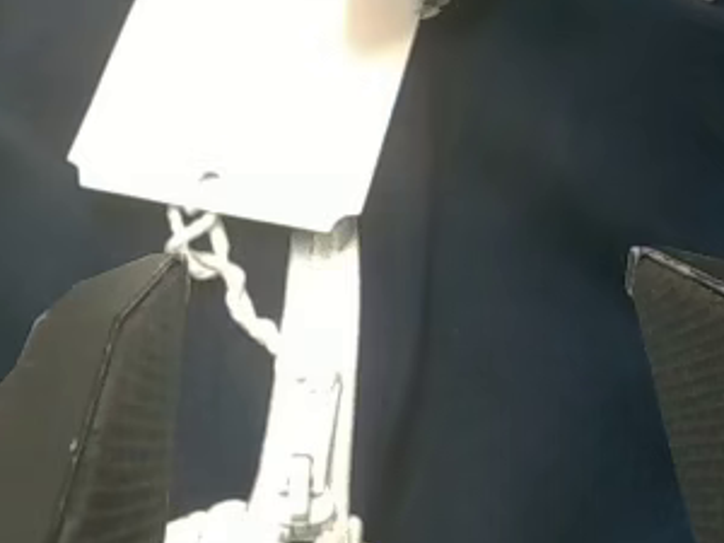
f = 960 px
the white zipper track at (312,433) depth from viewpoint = 176 millimetres
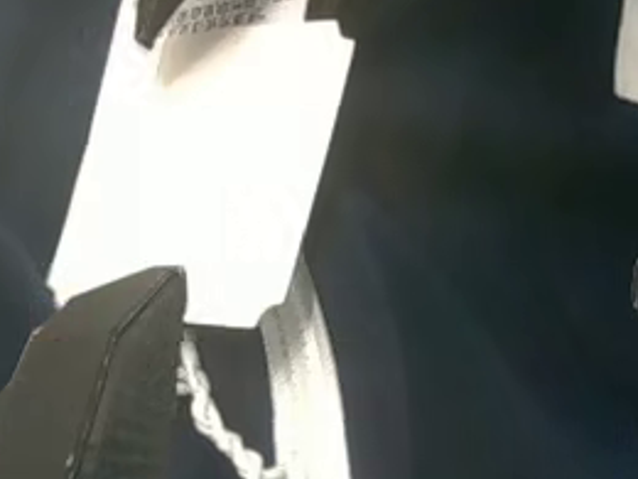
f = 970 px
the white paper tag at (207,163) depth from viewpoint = 227 millimetres
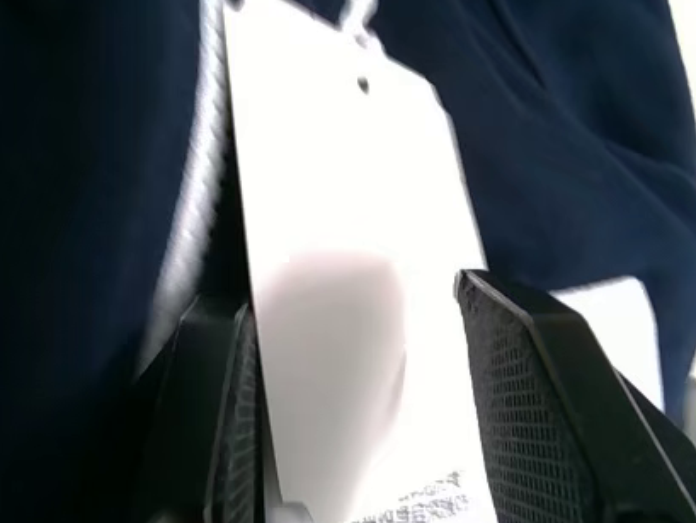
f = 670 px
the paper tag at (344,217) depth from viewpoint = 104 millimetres
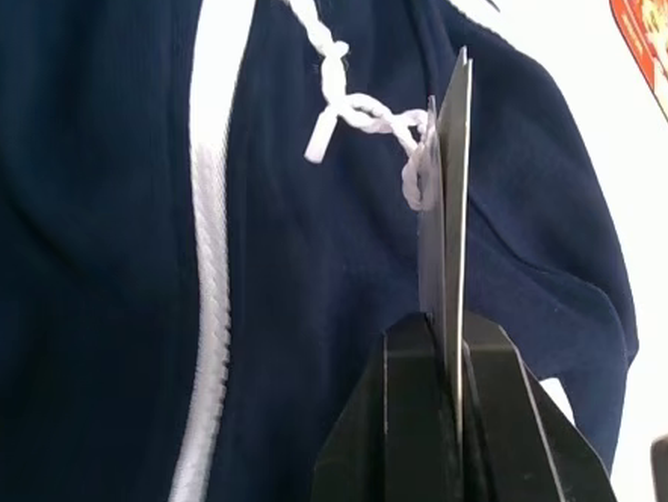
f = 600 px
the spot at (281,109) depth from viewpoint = 142 millimetres
